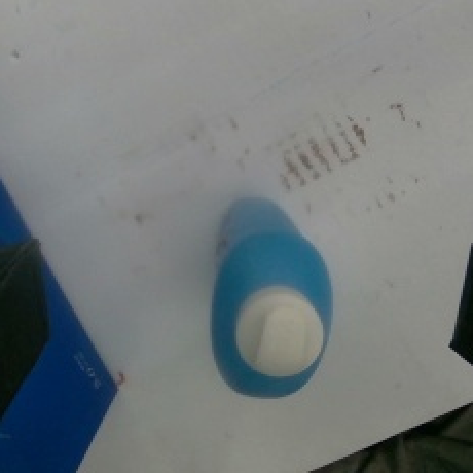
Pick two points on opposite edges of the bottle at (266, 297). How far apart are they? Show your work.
True span ~ 5.0 cm
Edge pixels: (212, 297), (330, 297)
Span in the image = 330 - 212 = 118 px
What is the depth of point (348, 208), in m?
0.341
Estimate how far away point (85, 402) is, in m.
0.315
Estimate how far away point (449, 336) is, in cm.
35.2
